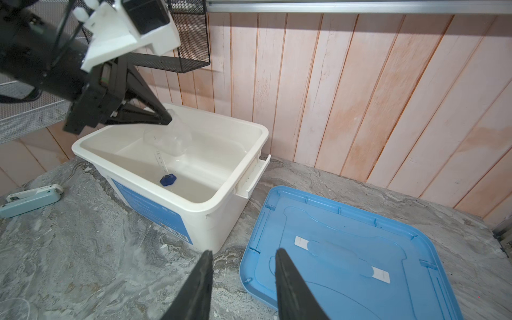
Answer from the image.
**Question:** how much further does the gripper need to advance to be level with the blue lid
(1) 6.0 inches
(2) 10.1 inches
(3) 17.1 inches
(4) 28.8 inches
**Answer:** 1

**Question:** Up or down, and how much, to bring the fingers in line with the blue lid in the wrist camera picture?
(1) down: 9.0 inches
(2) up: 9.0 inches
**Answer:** 1

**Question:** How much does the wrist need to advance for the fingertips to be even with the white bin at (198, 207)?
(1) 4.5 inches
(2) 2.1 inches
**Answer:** 1

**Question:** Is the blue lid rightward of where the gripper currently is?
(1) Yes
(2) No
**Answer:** 1

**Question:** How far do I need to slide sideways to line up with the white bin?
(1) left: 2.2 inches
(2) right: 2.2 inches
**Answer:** 1

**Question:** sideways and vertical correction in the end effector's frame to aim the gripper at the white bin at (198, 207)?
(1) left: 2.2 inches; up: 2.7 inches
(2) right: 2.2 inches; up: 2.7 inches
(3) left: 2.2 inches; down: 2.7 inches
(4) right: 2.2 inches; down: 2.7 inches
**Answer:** 3

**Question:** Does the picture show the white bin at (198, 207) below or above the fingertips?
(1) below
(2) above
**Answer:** 2

